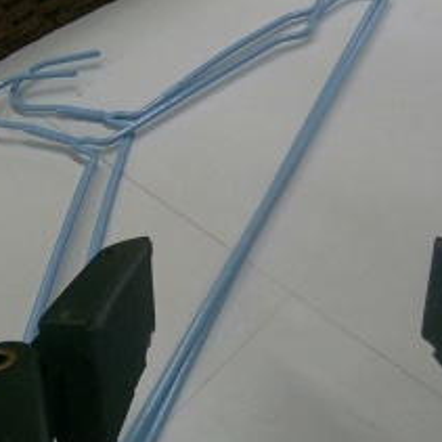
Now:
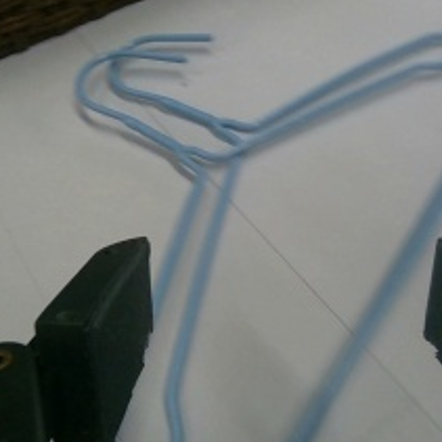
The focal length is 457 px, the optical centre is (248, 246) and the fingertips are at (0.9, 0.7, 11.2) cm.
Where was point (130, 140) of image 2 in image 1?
[32, 145]
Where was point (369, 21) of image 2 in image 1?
[238, 15]
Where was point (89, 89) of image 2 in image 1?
out of view
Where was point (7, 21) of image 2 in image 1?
out of view
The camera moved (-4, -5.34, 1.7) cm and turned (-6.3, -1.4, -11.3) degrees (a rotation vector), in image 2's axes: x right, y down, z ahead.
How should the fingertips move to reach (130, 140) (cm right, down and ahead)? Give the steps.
Same point in image 1: (32, 145)
Lens distortion: small
With the camera's turn undone = (32, 145) rotated by (6.3, 1.4, 11.3) degrees = (67, 52)
Shift in y = 52 − 140 = -88 px
Pixels from centre = 52 − 246 = -194 px
Depth = (focal length × move down − pixels from centre × move ahead) ÷ shift = (457 × (-5.34) − (-194) × 1.7) ÷ (-88) = (-2440.38 − (-329.8)) ÷ (-88) = -2110.58 ÷ (-88) = 24.0 cm
Right of the camera = (x − centre x) × depth ÷ focal length = (130 − 248) × 24.0 ÷ 457 = -6.2 cm
Down from the camera = (y − centre y) × depth ÷ focal length = (140 − 246) × 24.0 ÷ 457 = -5.6 cm
Offset = (right, down, depth) − fingertips = (-6.2, -5.6, 24.0) − (0.9, 0.7, 11.2) = (-7.1, -6.3, 12.8) cm
Between the fingers? no
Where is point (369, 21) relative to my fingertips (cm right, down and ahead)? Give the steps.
Same point in image 1: (238, 15)
Lens distortion: small
With the camera's turn undone = (238, 15) rotated by (6.3, 1.4, 11.3) degrees = (302, -48)
Shift in y = -48 − 21 = -69 px
Pixels from centre = -48 − 246 = -294 px
Depth = (focal length × move down − pixels from centre × move ahead) ÷ shift = (457 × (-5.34) − (-294) × 1.7) ÷ (-69) = (-2440.38 − (-499.8)) ÷ (-69) = -1940.58 ÷ (-69) = 28.1 cm
Right of the camera = (x − centre x) × depth ÷ focal length = (369 − 248) × 28.1 ÷ 457 = 7.4 cm
Down from the camera = (y − centre y) × depth ÷ focal length = (21 − 246) × 28.1 ÷ 457 = -13.8 cm
Offset = (right, down, depth) − fingertips = (7.4, -13.8, 28.1) − (0.9, 0.7, 11.2) = (6.5, -14.5, 16.9) cm
Between the fingers? no
